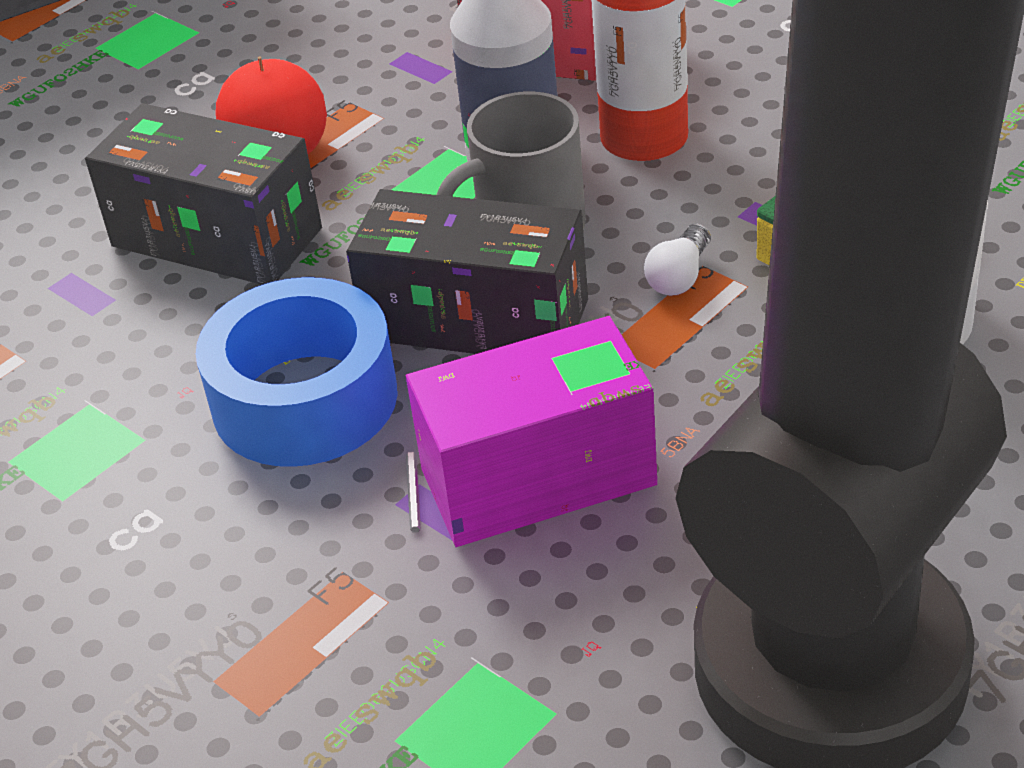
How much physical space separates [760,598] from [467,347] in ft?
1.106

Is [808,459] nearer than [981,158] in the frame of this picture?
No

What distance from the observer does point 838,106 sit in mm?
604

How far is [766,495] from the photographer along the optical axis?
2.392 feet

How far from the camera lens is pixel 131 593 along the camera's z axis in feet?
3.111

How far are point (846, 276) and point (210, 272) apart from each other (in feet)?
1.928

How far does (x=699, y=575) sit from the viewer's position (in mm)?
924

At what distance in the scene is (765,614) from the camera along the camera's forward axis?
2.559 feet

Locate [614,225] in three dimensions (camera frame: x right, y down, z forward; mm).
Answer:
(66, -102, 1144)

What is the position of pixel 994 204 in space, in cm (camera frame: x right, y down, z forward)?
(30.6, -11.4, 112.7)

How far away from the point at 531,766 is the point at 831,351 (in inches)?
11.05

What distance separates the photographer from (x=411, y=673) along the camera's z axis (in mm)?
893

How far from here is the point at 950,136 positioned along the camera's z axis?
0.603 metres

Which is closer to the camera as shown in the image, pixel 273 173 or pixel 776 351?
pixel 776 351

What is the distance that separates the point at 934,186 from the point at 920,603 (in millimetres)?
297

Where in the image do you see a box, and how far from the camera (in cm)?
(206, 193), 109.4 cm

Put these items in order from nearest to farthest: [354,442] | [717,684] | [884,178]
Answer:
[884,178] → [717,684] → [354,442]

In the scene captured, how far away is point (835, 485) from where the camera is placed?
0.708 meters
